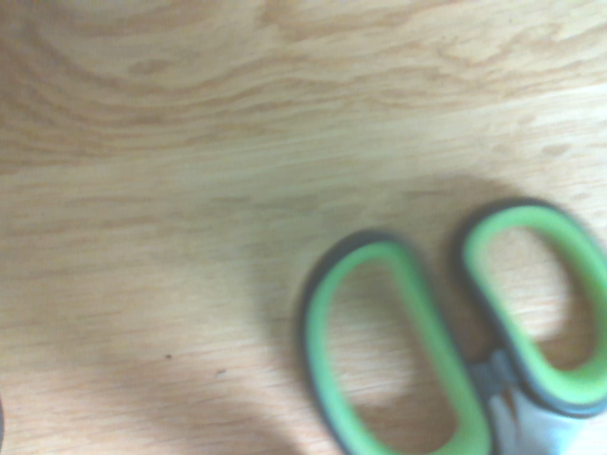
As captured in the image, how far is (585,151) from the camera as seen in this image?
15.4cm

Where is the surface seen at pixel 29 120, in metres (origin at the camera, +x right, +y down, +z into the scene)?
(-0.072, -0.026, 0.151)

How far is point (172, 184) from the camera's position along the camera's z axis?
0.152 meters

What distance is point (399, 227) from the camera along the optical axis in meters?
0.154

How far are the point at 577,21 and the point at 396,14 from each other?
0.048 meters

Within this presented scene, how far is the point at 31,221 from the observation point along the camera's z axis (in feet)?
0.504

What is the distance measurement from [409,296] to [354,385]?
2.9 cm

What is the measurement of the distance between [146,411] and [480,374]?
8.8cm

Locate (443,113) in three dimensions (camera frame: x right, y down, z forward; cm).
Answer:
(3.6, -2.9, 15.1)

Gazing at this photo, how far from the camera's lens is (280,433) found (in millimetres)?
156

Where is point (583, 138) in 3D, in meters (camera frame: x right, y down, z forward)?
(0.074, -0.022, 0.154)

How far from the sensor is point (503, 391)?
5.77 inches

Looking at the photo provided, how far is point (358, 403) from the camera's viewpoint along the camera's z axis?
0.157 metres

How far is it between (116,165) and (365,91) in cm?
6.8

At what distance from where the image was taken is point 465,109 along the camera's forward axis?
152mm

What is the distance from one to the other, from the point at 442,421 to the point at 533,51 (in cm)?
10.1

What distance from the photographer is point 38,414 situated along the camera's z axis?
0.155 m

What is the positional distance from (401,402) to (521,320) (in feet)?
0.128
